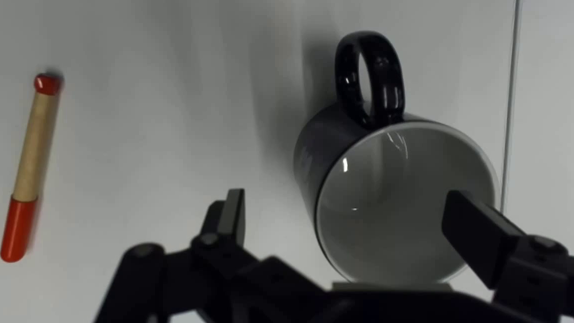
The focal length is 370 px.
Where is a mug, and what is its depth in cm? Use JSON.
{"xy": [382, 160], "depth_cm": 26.2}
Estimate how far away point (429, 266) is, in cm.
19.4
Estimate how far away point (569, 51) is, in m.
0.257
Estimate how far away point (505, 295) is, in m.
0.087
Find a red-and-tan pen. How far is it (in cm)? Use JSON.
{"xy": [22, 207], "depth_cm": 25.1}
